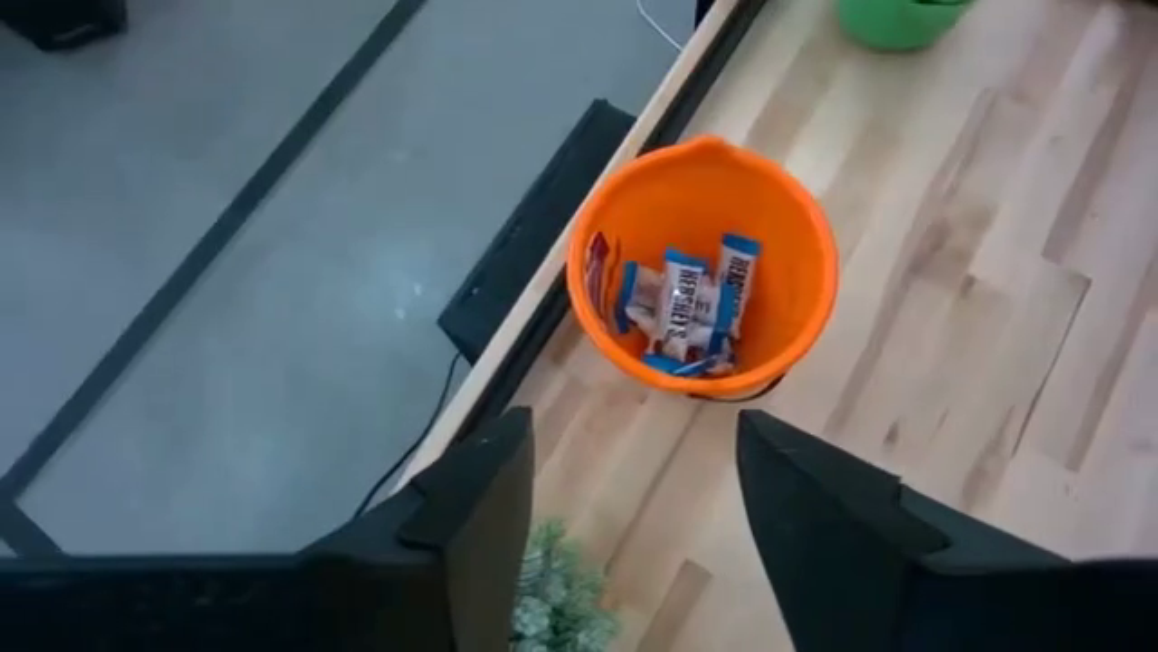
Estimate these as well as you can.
Is the orange bucket at (697, 191) or is the green bucket at (865, 26) the farther one from the camera?

The green bucket

width of the orange bucket at (697, 191)? Measure in inches.

6.6 inches

need distance the green bucket at (865, 26) to the orange bucket at (697, 191)
Measure in inches.

10.6 inches

